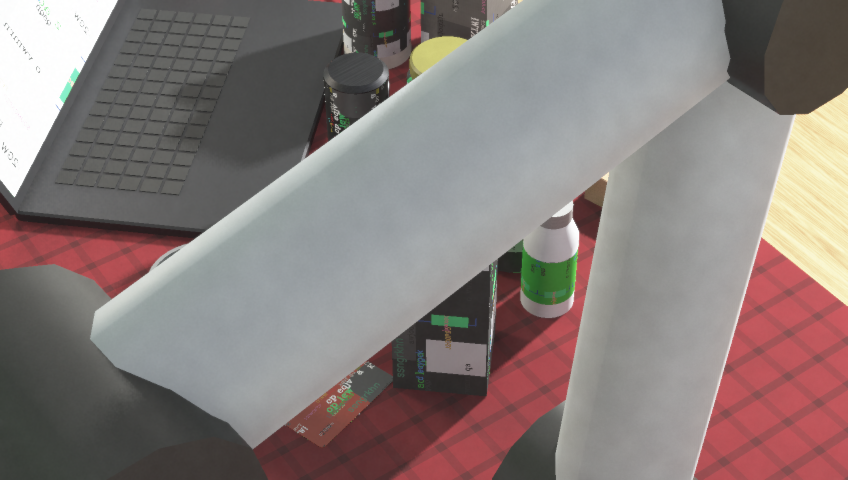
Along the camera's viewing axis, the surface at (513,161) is 0.59m out.
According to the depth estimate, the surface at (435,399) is 1.12m from the camera.
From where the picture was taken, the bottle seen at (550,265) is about 1.14m away.
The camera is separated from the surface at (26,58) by 1.32m.
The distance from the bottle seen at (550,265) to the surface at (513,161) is 0.56m.
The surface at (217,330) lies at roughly 0.56m from the camera.
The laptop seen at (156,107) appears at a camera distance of 1.36m.
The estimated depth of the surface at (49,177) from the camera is 1.29m.
